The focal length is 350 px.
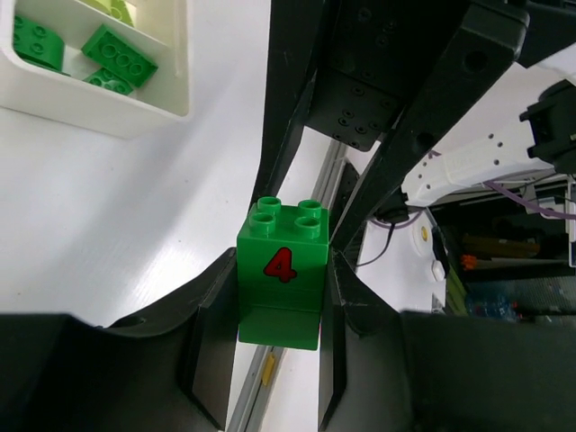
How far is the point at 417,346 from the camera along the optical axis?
3.3 centimetres

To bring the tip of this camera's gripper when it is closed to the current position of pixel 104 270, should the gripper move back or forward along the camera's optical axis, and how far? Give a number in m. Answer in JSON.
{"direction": "forward", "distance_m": 0.177}

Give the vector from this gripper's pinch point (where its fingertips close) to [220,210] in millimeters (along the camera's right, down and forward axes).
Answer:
(-80, -28, 298)

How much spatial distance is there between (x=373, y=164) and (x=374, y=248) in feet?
2.054

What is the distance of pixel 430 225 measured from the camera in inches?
41.74

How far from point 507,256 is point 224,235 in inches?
179.44

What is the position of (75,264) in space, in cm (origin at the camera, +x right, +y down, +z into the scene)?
(-18.7, 3.9, 30.8)

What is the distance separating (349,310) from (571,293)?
15.769 feet

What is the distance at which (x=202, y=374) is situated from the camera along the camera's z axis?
8.6cm

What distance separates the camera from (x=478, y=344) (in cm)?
3.3

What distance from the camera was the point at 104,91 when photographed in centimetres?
26.1

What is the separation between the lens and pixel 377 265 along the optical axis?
751 mm

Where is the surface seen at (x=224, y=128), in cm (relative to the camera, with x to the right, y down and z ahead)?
(-8.6, -12.4, 48.0)

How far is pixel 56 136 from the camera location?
0.315m

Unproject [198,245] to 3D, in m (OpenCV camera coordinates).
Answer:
(-0.104, 0.030, 0.412)

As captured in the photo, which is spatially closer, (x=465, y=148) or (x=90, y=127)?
(x=90, y=127)

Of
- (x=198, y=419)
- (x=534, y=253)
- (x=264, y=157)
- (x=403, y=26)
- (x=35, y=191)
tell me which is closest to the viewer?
(x=198, y=419)

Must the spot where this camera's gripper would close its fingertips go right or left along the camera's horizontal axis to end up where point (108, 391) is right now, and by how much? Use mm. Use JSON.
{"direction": "left", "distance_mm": 20}

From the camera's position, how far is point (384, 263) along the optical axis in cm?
78.0

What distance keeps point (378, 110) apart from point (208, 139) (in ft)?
1.073

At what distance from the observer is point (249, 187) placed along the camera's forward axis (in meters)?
0.498

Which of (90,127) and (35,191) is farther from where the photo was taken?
(90,127)

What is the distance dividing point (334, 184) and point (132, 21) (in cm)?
40.4

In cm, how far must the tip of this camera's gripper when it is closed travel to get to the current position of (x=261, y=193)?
3.2

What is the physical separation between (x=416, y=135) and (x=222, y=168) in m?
0.357

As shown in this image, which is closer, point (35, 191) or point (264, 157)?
point (264, 157)

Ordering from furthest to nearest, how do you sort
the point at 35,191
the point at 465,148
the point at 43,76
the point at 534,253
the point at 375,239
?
1. the point at 534,253
2. the point at 375,239
3. the point at 465,148
4. the point at 35,191
5. the point at 43,76
